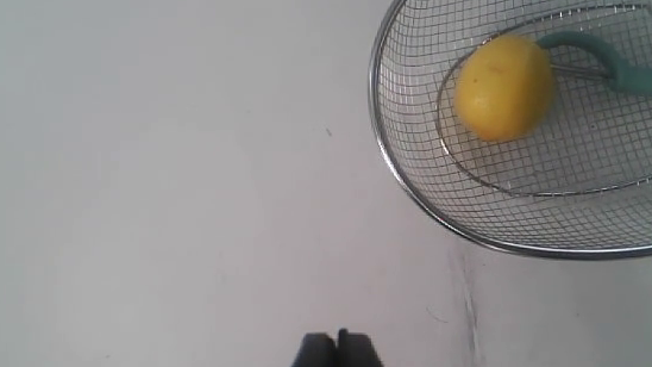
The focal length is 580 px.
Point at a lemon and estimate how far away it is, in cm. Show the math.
Pixel: (505, 82)
Endpoints: (504, 36), (504, 140)
Apparent size = 140 - 36 = 104 px
Actual size ≈ 6.1 cm
Depth = focal length × actual size / apparent size = 580 × 6.1 / 104 = 34.0 cm
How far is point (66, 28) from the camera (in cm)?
41.0
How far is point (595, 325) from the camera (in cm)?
38.5
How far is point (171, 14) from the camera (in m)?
0.41
